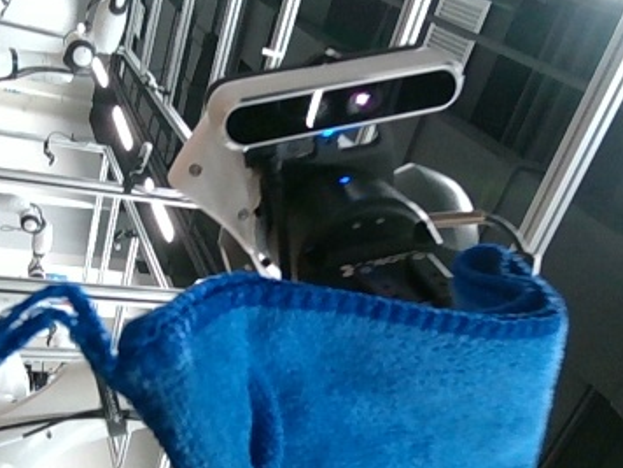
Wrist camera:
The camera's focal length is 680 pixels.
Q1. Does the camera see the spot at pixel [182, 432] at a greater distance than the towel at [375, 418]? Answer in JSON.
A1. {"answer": false}

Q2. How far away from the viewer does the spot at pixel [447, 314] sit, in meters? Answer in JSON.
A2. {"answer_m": 0.146}

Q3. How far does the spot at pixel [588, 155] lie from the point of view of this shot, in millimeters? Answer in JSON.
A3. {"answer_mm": 1083}

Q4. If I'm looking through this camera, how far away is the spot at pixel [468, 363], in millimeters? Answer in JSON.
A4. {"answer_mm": 149}

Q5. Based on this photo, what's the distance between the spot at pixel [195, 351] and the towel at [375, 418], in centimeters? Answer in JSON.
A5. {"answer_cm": 4.7}

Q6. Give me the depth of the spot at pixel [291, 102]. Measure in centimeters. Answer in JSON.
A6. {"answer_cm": 28.4}

